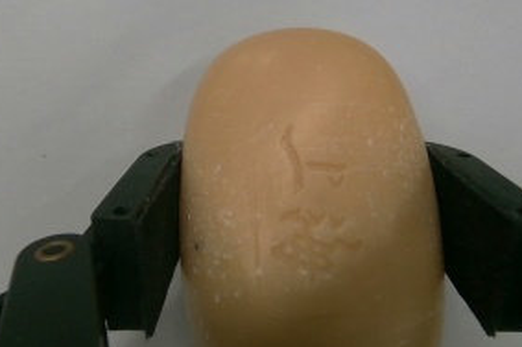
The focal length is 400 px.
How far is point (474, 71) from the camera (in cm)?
12.9
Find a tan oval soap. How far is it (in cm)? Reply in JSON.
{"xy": [312, 250], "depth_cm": 7.1}
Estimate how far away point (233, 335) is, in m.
0.071
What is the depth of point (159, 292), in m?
0.076
